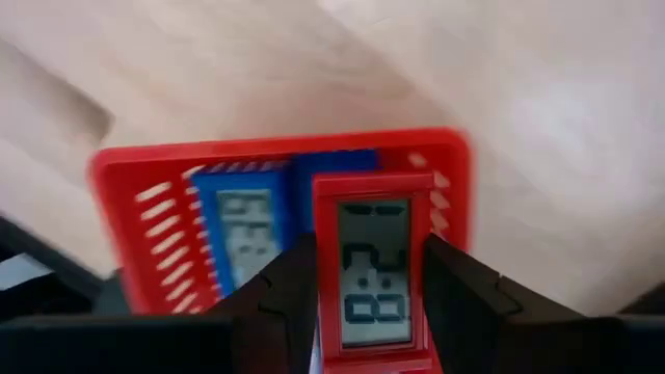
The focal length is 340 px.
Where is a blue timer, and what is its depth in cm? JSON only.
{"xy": [243, 197], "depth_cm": 11.7}
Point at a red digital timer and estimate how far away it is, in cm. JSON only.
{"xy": [372, 223], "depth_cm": 9.4}
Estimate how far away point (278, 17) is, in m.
0.136
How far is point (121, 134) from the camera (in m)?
0.163
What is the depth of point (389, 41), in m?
0.135
